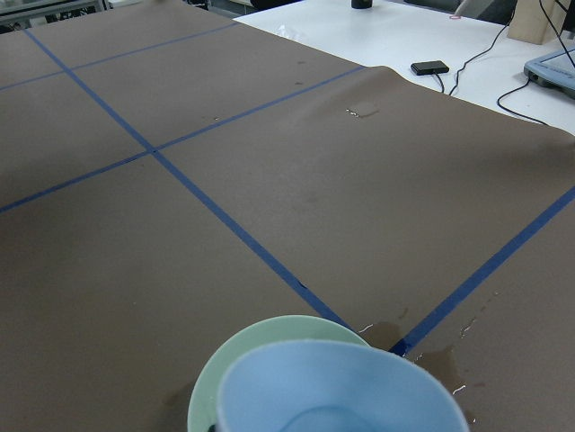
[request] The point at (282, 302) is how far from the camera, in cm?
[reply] 34.4 centimeters
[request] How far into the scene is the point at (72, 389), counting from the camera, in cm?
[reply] 29.5 centimeters
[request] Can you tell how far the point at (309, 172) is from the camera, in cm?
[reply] 48.5 centimeters
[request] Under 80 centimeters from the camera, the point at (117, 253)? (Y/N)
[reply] Y
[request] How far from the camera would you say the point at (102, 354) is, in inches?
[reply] 12.4 inches
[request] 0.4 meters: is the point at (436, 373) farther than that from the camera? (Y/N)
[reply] N
